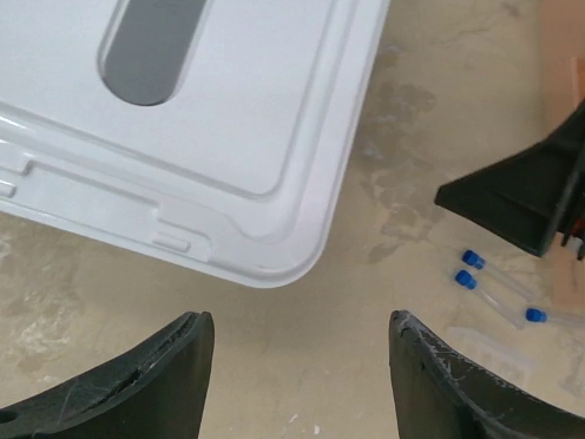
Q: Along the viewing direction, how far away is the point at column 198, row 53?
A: 242 mm
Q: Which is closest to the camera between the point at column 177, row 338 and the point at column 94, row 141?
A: the point at column 177, row 338
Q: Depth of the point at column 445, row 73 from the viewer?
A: 479 mm
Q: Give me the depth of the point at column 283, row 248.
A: 242 mm
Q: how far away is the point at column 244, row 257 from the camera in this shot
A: 235 mm
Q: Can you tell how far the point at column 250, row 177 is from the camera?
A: 242 mm
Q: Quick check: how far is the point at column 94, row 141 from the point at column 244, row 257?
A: 82 mm
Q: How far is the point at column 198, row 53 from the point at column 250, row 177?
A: 62 mm
